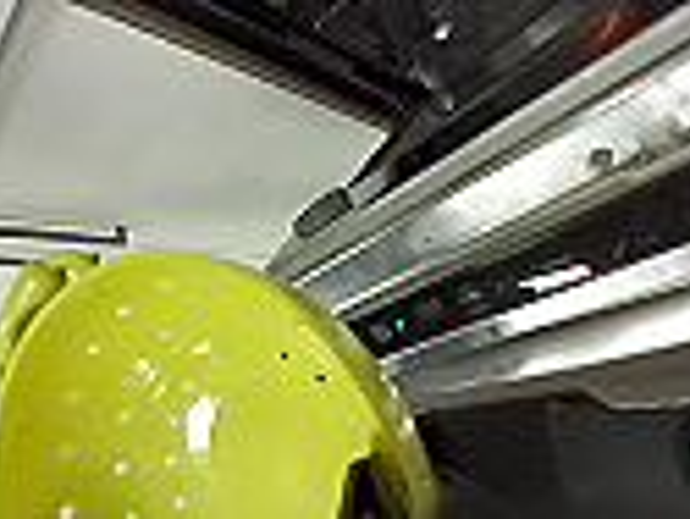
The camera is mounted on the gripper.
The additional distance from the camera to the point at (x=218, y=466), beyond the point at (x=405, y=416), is 4.5cm.
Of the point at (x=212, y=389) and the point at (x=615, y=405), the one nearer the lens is the point at (x=212, y=389).
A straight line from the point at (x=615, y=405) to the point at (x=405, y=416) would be 50.9cm long.
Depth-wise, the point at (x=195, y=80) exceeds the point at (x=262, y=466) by 38.3cm.
